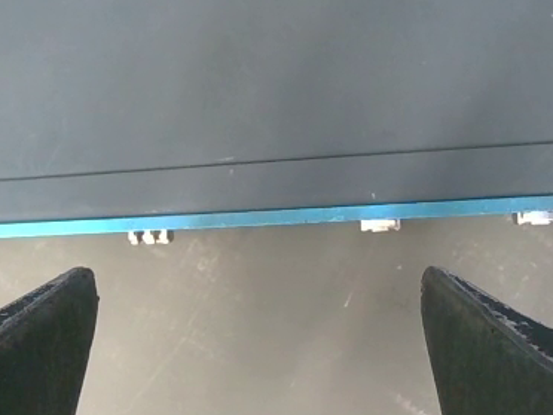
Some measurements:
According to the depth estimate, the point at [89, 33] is 20.0 centimeters from the camera.
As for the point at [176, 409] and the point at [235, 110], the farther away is the point at [176, 409].
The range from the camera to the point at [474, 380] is 11.2 centimeters.
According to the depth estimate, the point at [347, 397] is 22.9 centimeters from the camera.
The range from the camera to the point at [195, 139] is 19.4 centimeters.
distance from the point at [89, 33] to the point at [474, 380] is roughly 16.4 centimeters
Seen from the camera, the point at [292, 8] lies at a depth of 18.8 centimeters.
